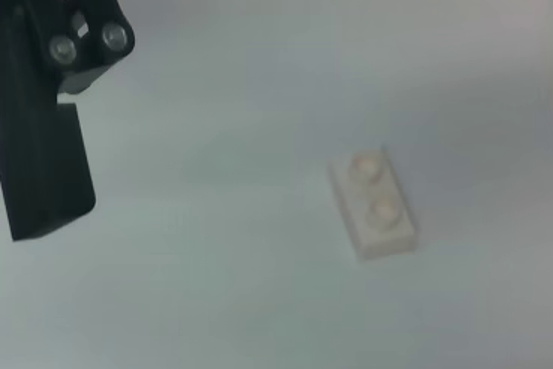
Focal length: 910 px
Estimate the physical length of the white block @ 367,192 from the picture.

Estimated 33 mm.

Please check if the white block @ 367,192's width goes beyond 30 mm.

no

